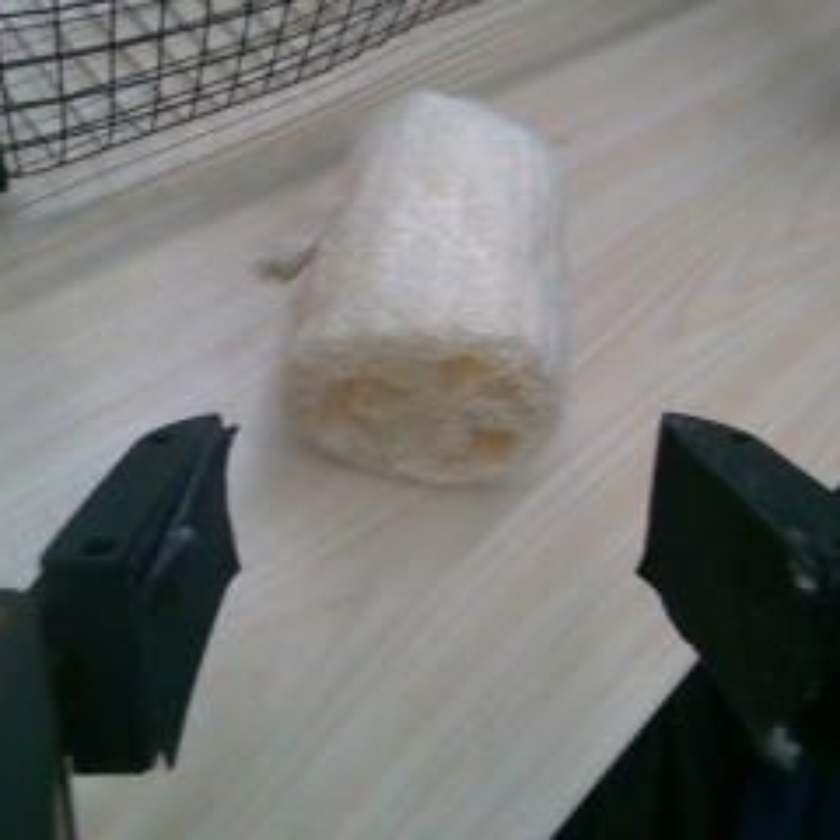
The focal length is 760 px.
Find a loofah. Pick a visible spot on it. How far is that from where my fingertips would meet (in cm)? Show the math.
Where the fingertips would meet: pixel (432, 470), depth ≈ 11.4 cm
Loofah: pixel (432, 316), depth ≈ 14.8 cm
Ahead = object depth - fingertip depth = 14.8 - 11.4 = 3.4 cm
Right of the fingertips ≈ 0.3 cm
Down from the fingertips ≈ -2.8 cm
Distance = √(ahead² + right² + down²) = √(3.4² + 0.3² + (-2.8)²) = 4.4 cm
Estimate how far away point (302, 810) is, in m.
0.164
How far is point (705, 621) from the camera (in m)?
0.087
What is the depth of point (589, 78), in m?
0.296
